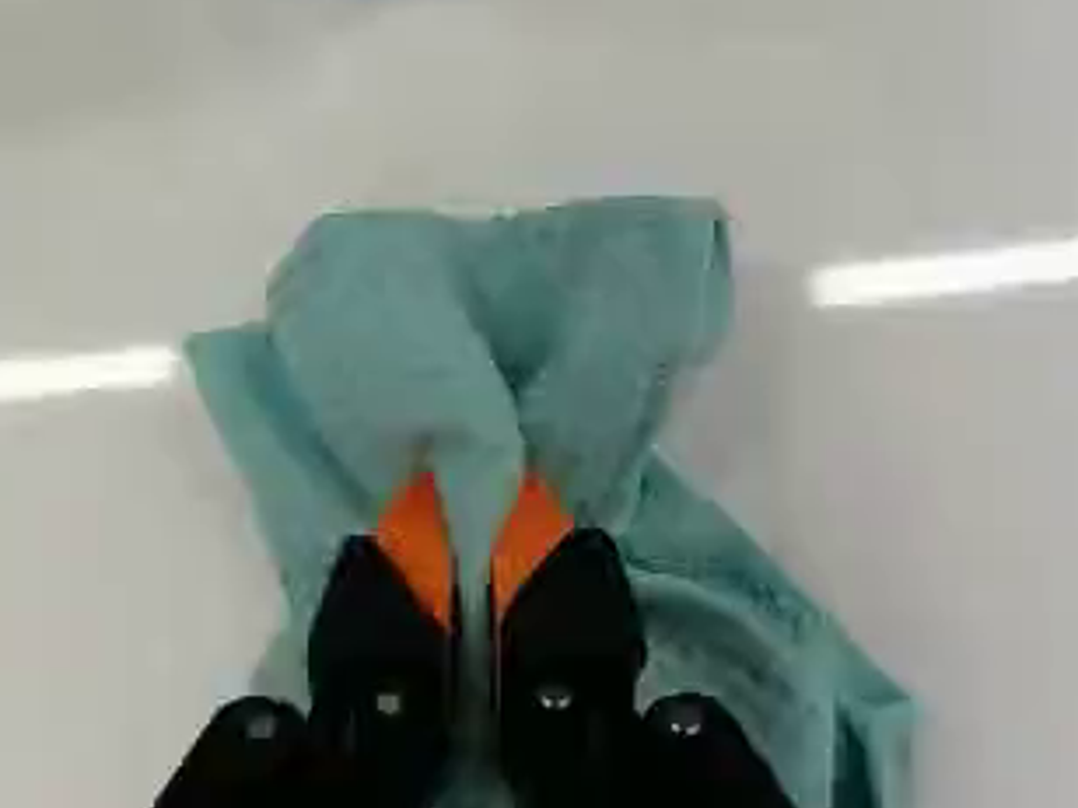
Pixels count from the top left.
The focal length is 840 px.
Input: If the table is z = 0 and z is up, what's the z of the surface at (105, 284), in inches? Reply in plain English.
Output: It's 0.0in up.
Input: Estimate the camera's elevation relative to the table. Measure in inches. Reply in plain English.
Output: The camera is at 8.6in.
